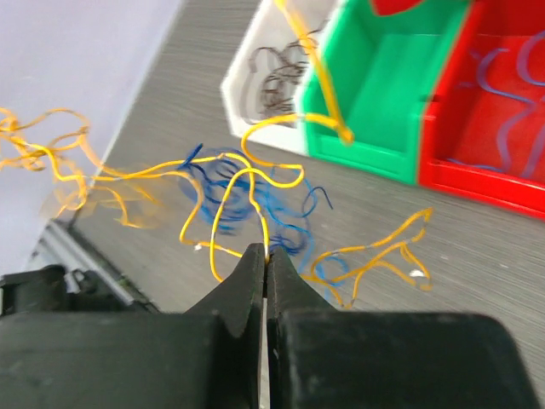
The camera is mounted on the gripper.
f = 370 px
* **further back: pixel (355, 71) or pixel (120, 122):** pixel (120, 122)
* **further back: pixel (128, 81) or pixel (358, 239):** pixel (128, 81)
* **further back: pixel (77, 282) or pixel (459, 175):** pixel (77, 282)
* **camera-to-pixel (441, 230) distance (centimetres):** 32.9
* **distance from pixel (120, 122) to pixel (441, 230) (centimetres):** 61.4
